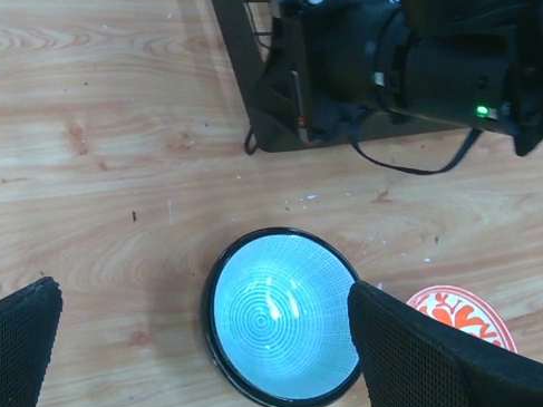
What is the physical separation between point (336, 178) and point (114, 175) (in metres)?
0.20

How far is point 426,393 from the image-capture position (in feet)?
0.33

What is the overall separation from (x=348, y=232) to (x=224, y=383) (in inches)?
6.93

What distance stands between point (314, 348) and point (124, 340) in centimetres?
13.8

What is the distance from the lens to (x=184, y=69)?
44.4 centimetres

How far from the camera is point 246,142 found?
17.23 inches

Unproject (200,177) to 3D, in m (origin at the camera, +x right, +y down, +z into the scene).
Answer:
(-0.062, -0.022, 0.409)

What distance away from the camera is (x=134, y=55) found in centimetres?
42.8

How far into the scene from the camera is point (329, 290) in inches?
13.89

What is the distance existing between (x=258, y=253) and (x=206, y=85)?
0.617ft

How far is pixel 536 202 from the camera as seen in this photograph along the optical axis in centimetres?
55.5

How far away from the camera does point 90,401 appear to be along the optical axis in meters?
0.31

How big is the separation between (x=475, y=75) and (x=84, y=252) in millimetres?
276

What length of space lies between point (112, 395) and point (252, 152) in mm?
233

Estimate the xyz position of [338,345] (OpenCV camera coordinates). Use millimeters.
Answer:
(45, 98, 339)

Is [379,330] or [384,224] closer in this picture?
[379,330]

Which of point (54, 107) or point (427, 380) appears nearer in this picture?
point (427, 380)

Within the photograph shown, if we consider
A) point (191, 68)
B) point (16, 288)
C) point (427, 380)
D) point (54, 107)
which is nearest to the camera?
point (427, 380)

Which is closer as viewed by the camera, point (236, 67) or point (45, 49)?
point (45, 49)

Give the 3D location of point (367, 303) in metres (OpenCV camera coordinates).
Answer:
(0.026, 0.028, 0.138)

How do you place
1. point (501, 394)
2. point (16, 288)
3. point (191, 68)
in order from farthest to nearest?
point (191, 68), point (16, 288), point (501, 394)

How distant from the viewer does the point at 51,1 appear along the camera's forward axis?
0.42 meters

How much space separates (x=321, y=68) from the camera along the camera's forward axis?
0.939 feet
